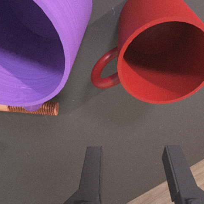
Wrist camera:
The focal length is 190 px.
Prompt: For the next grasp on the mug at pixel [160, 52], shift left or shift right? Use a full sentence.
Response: Horizontally, the mug at pixel [160, 52] is offset from the gripper to the right.

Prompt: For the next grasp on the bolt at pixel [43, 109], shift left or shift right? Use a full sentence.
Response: Horizontally, the bolt at pixel [43, 109] is offset from the gripper to the left.

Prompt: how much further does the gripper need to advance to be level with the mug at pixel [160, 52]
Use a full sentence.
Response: The fingertips would come level with the mug at pixel [160, 52] after a forward move of 13.8 centimeters.

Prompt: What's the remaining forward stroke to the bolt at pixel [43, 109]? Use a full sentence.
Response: Measured along the approach axis, the fingertips are short of the bolt at pixel [43, 109] by 12.7 centimeters.

